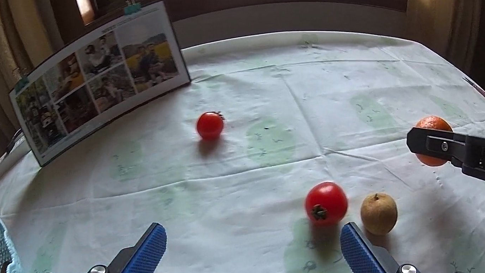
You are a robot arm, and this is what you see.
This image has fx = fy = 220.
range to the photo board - 237mm
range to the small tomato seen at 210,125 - 199mm
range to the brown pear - 116mm
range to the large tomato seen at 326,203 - 125mm
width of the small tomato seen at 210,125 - 27mm
